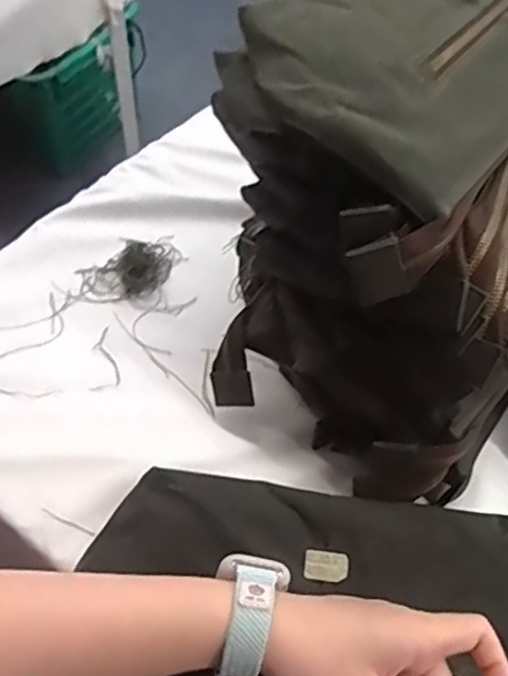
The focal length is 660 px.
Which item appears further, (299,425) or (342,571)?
(299,425)

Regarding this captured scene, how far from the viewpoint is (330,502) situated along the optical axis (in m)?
0.428

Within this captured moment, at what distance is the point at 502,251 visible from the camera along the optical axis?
370mm

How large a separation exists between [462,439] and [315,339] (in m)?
0.114

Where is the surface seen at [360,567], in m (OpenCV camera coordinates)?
(0.069, 0.149, 0.412)

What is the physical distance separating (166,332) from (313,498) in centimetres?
20.4

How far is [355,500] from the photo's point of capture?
16.81 inches

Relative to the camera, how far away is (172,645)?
0.341 m

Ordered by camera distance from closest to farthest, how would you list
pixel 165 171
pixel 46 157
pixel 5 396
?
pixel 5 396, pixel 165 171, pixel 46 157

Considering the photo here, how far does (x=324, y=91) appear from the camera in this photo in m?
0.371

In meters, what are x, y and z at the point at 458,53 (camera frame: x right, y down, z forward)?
(0.121, -0.166, 0.401)

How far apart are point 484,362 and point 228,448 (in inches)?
8.11

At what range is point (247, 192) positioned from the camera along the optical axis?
46.0 cm

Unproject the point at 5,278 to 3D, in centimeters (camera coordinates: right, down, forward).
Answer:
(-21.4, -4.9, 59.3)

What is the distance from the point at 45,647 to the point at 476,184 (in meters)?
0.332

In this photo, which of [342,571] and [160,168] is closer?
[342,571]

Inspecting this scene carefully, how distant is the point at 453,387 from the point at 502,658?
15.5cm

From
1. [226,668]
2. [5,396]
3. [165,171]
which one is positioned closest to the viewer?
[226,668]

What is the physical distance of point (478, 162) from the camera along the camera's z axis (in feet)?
1.182

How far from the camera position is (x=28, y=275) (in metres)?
0.594

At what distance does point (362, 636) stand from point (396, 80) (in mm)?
306

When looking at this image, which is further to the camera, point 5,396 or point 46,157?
point 46,157

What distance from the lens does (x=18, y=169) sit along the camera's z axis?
1.790m
